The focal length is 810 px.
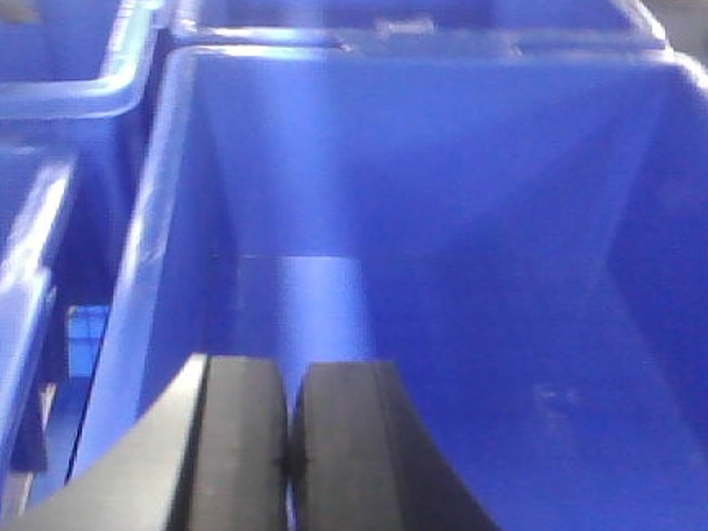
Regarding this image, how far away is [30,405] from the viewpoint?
1.124 ft

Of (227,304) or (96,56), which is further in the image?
(96,56)

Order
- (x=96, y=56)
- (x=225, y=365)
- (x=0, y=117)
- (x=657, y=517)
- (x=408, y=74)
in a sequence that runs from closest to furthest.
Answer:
(x=225, y=365) < (x=0, y=117) < (x=657, y=517) < (x=408, y=74) < (x=96, y=56)

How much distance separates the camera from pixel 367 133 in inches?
22.54

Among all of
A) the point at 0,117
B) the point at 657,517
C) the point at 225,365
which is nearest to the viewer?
the point at 225,365

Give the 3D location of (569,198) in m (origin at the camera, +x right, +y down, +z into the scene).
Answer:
(0.157, -0.050, 0.614)

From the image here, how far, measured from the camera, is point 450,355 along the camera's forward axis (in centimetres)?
56.6

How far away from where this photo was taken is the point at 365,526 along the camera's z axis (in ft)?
0.270

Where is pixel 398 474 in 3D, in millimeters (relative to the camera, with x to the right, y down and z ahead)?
(5, 23, 91)

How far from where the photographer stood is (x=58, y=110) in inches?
16.99

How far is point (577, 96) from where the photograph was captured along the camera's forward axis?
22.33 inches

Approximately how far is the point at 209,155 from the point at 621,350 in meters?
0.315

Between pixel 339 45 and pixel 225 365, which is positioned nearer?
pixel 225 365

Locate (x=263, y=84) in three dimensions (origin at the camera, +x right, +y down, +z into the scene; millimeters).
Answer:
(-61, -124, 545)

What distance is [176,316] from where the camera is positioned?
0.406 metres

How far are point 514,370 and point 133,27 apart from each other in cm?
33.7

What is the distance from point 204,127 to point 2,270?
22.4cm

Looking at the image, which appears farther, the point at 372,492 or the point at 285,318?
the point at 285,318

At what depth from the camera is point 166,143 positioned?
1.441ft

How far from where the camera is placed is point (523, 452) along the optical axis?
0.508 meters

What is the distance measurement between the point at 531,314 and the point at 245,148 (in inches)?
9.40

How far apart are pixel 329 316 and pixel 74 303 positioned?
7.04 inches

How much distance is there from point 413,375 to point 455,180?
14.9 centimetres
